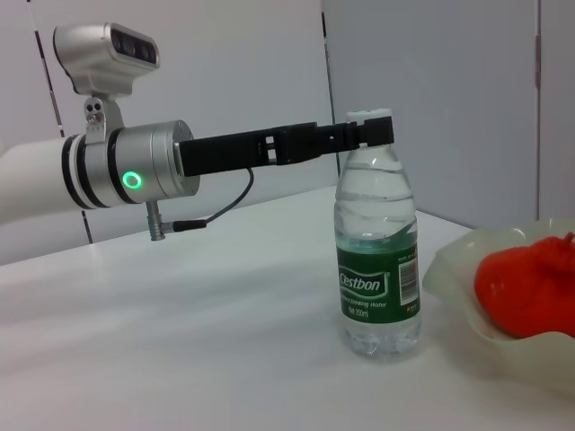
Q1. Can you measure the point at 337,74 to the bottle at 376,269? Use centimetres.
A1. 53.0 centimetres.

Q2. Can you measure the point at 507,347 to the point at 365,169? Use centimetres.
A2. 14.5 centimetres.

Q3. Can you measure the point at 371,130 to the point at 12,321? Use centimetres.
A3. 42.0 centimetres.

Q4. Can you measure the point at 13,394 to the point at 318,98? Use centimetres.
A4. 61.4 centimetres.

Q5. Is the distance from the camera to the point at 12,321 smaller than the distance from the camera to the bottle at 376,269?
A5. No.

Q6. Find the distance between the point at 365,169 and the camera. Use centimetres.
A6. 38.0 centimetres.

